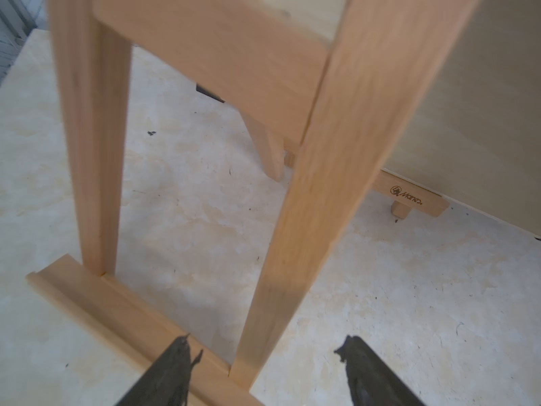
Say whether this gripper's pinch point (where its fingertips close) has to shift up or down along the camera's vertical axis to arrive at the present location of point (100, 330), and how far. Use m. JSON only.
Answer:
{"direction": "down", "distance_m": 0.026}

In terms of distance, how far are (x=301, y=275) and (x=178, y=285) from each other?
0.176 metres

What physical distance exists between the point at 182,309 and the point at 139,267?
0.190 feet

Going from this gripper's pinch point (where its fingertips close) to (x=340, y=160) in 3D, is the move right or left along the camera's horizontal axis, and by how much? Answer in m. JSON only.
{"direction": "right", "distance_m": 0.021}

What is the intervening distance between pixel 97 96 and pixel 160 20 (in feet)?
0.149

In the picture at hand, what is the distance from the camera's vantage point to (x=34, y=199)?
0.223 m

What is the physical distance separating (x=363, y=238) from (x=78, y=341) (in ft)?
0.997

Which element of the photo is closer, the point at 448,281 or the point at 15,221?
the point at 15,221

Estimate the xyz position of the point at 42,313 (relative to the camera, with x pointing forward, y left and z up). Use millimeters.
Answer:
(187, 201, -91)

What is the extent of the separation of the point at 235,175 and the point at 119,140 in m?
0.178

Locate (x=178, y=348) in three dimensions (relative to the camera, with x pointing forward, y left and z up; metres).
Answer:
(0.077, 0.033, -0.049)

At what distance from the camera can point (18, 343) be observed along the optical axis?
0.175 m

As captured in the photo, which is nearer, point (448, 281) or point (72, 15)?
point (72, 15)

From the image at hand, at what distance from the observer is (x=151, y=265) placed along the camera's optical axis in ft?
0.724

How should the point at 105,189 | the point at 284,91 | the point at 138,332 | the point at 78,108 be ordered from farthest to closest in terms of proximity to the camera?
1. the point at 138,332
2. the point at 105,189
3. the point at 78,108
4. the point at 284,91

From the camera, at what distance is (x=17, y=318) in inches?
7.15

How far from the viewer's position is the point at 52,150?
0.812 feet

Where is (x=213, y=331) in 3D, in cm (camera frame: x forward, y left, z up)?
(20.7, 5.4, -11.4)

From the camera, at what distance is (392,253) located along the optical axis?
0.278 metres

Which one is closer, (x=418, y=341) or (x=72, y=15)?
(x=72, y=15)

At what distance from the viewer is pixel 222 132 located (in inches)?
11.88

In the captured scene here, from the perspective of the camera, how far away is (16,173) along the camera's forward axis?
0.755ft

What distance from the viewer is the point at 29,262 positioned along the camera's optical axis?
0.657ft

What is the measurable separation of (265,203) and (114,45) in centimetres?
20.6

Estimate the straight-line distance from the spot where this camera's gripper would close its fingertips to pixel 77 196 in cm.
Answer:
12.2

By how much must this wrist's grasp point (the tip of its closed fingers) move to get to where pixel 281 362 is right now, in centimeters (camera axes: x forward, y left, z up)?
(11.5, -1.4, -8.5)

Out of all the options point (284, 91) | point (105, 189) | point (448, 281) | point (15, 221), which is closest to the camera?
point (284, 91)
